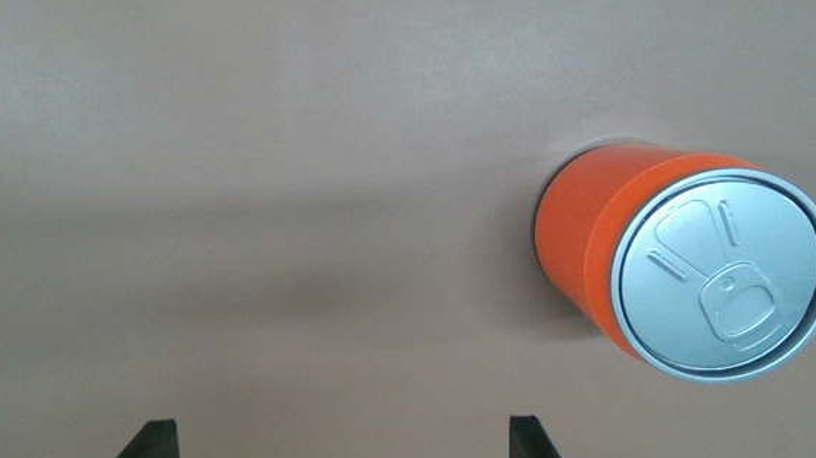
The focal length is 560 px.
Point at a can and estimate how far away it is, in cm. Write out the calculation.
Location: (699, 258)
Edge pixels: (634, 356), (733, 157)
Apparent span = √((733 − 634)² + (356 − 157)²) = 222 px
True span ≈ 16.5 cm
Depth = focal length × true span ÷ apparent span = 560 × 16.5 ÷ 222 = 41.6 cm
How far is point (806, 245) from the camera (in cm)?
40.8
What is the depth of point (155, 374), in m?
0.664
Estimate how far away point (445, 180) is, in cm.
60.9
